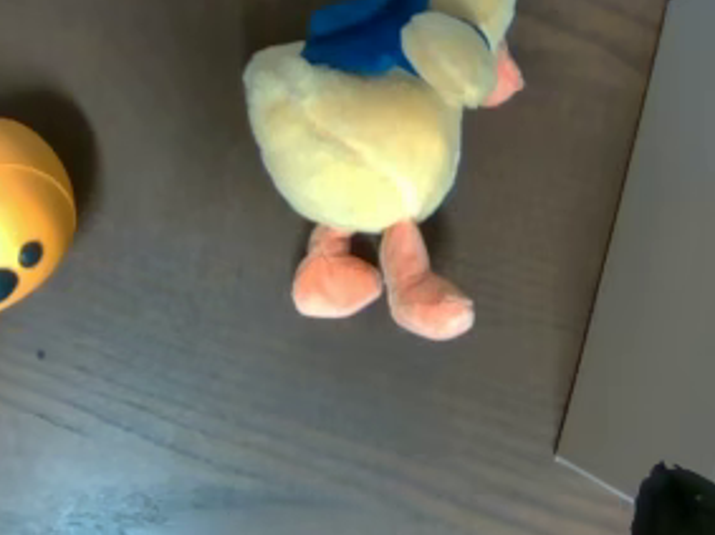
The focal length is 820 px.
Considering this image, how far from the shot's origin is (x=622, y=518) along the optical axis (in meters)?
0.334

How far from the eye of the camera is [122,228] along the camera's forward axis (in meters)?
0.302

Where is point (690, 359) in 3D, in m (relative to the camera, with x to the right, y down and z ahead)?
(0.095, 0.026, 0.255)

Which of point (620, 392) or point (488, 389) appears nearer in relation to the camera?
point (620, 392)

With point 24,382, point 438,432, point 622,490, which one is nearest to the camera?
point 622,490

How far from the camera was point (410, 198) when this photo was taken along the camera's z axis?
0.872ft

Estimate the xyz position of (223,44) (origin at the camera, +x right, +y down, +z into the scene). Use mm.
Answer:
(-52, -86, 308)

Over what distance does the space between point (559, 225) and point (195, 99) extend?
14.8 centimetres

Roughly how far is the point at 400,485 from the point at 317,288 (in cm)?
8.4

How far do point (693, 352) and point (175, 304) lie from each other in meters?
0.173

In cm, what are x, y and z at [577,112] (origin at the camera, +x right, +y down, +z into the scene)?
(8.4, -6.1, 33.1)

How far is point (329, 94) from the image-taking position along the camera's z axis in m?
0.253

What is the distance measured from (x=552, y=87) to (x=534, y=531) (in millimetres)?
170

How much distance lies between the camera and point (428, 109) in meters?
0.260

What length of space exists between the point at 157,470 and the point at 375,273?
10.9cm

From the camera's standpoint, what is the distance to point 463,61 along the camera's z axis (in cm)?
24.8

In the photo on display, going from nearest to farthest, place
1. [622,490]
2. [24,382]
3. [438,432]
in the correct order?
1. [622,490]
2. [24,382]
3. [438,432]

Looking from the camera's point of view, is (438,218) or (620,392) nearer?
(620,392)

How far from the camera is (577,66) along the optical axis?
33.1 centimetres

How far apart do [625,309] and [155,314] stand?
0.170 m

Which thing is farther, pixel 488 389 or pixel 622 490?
pixel 488 389

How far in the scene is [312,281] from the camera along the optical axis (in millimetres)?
297

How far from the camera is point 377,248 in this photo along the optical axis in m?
0.314
